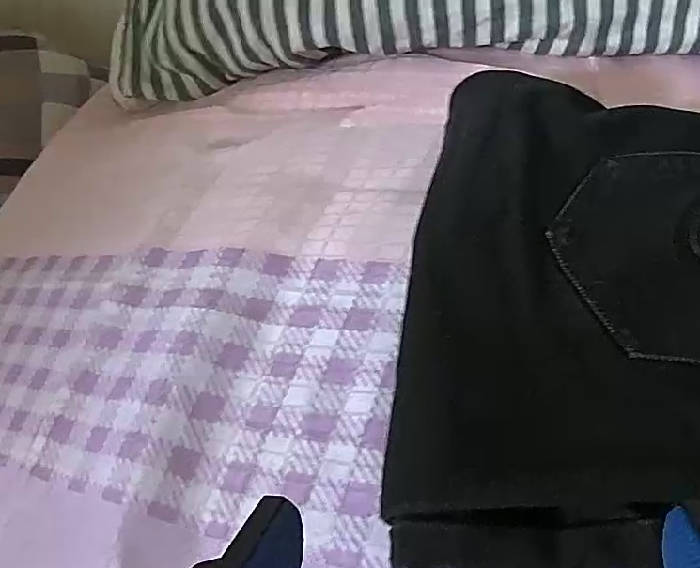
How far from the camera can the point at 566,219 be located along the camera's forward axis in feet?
0.75

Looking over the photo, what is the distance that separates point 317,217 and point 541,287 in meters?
0.13

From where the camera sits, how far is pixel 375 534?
183mm

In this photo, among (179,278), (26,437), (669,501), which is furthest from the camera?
(179,278)

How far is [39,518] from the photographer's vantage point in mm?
211

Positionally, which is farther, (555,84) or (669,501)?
(555,84)

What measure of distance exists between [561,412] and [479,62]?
27.9 centimetres

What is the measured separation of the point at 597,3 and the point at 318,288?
10.09 inches

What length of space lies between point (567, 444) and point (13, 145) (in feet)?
1.64

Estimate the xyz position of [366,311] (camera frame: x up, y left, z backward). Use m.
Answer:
(-0.012, -0.007, -0.246)

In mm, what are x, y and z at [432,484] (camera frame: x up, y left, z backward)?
(-61, -24, -166)

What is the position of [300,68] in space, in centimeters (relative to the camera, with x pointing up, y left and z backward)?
(16.0, 4.2, -40.9)

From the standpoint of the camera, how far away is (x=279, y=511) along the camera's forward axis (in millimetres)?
98

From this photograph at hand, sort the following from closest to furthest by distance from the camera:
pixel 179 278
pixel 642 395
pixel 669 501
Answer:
pixel 669 501
pixel 642 395
pixel 179 278

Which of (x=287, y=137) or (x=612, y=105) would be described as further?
(x=287, y=137)

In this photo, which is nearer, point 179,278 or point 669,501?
point 669,501

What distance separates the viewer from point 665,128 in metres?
0.27

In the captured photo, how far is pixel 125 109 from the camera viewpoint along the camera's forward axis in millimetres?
448

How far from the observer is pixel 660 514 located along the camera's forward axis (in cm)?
14.4

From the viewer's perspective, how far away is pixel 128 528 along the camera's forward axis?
200 millimetres

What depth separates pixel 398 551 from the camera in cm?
15.6

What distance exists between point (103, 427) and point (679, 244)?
0.839ft

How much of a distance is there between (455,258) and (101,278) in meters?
0.20
